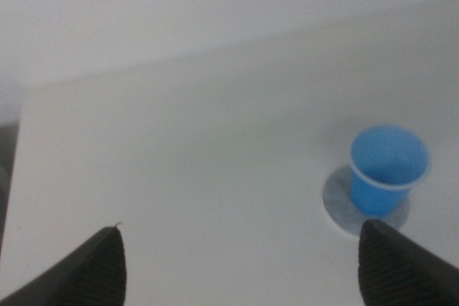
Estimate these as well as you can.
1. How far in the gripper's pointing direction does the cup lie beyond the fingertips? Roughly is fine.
251 mm
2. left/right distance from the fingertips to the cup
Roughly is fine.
right by 157 mm
